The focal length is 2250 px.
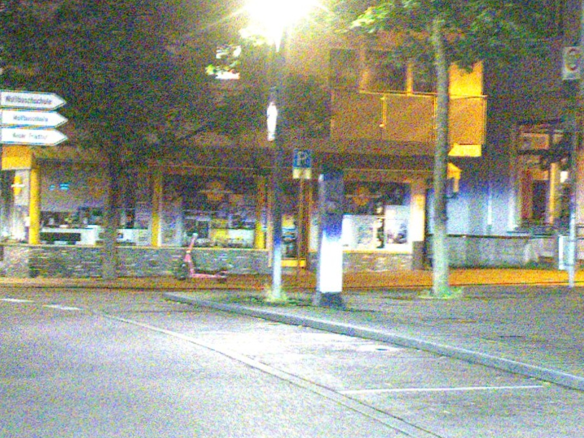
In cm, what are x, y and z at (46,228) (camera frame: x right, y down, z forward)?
(-573, 22, 5266)

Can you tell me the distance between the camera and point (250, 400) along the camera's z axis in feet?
56.9

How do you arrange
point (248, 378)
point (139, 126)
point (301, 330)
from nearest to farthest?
point (248, 378), point (301, 330), point (139, 126)

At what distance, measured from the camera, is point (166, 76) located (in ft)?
151

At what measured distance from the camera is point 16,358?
21684 millimetres

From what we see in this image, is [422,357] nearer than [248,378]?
No

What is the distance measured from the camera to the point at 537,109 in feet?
213

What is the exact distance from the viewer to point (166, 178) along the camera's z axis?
5392cm

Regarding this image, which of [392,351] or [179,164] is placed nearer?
[392,351]

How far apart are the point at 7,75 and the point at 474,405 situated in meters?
32.4

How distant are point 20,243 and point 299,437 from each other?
135 feet

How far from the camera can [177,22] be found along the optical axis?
1834 inches

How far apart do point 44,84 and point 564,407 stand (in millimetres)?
32615

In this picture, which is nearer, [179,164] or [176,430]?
[176,430]

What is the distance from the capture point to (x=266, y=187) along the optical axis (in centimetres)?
5975

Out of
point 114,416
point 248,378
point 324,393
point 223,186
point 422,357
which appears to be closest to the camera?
point 114,416

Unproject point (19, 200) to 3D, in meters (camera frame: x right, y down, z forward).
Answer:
(-6.69, -0.45, 55.41)

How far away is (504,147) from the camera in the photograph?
66628 millimetres

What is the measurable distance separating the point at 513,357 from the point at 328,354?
266 cm

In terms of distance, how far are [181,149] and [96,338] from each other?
2490cm

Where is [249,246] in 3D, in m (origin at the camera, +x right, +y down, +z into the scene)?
(-1.05, 0.66, 55.05)

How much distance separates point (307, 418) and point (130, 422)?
1302 mm

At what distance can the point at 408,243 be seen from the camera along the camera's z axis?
186ft
